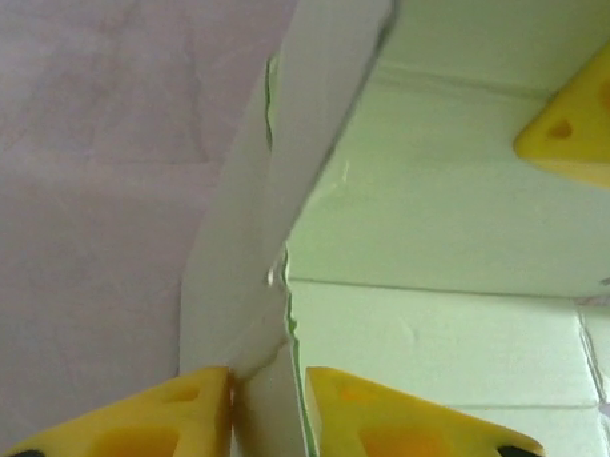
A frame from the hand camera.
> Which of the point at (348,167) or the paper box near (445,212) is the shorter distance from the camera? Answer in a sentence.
In the comparison between the point at (348,167) and the paper box near (445,212), the closer to the camera is the point at (348,167).
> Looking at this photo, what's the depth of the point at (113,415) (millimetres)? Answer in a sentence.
Seen from the camera, the point at (113,415) lies at a depth of 72 millimetres.
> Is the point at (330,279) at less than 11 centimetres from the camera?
no
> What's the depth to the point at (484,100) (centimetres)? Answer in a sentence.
The camera is separated from the point at (484,100) by 10 centimetres.
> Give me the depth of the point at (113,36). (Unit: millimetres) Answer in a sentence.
The camera sees the point at (113,36) at a depth of 202 millimetres.
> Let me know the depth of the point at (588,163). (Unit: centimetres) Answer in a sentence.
In camera coordinates, the point at (588,163) has a depth of 9 centimetres.
